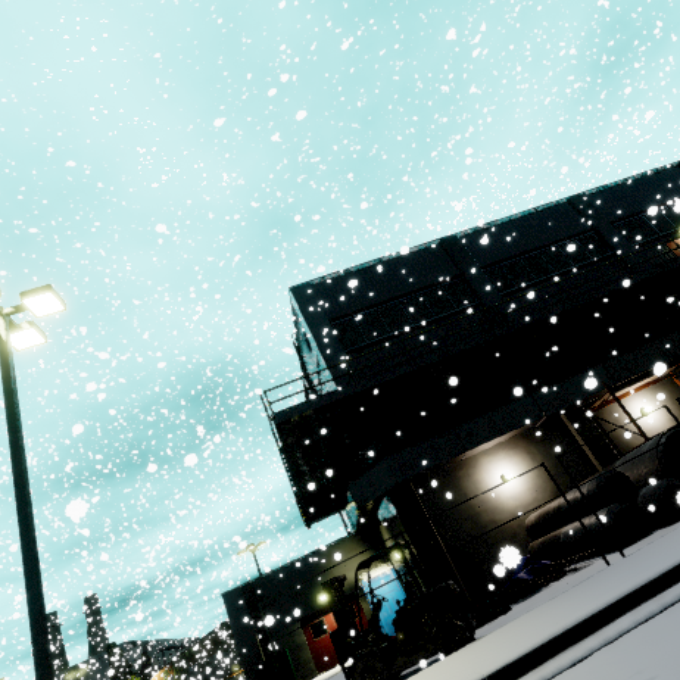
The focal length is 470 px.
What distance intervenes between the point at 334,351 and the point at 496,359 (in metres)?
7.03

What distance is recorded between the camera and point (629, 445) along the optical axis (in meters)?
18.2

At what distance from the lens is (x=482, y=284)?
22367 mm

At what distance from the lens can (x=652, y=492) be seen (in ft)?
35.7

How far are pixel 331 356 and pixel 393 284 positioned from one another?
505 cm

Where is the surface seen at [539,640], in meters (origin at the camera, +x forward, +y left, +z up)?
(5.18, -2.35, -3.54)

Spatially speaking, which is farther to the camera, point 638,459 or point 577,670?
point 638,459

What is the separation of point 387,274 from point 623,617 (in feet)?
62.1

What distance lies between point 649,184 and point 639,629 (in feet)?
93.9

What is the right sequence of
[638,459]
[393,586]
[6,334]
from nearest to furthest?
[6,334] → [638,459] → [393,586]

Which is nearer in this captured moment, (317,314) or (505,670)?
(505,670)

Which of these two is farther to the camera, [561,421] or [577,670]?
[561,421]

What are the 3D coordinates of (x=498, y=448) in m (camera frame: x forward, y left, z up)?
(18.18, -6.34, -4.35)

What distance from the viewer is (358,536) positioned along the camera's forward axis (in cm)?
2390

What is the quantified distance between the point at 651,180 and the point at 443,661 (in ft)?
95.4

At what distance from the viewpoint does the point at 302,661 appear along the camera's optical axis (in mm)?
20943

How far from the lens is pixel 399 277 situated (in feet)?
75.1

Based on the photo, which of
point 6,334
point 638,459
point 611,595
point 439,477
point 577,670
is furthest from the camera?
point 439,477

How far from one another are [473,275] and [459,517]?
1145cm

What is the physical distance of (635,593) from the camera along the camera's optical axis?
5410mm

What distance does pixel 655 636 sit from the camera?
14.3ft

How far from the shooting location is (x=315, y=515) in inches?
1180

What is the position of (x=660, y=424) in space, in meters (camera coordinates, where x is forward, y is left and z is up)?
(18.67, -13.31, -3.55)
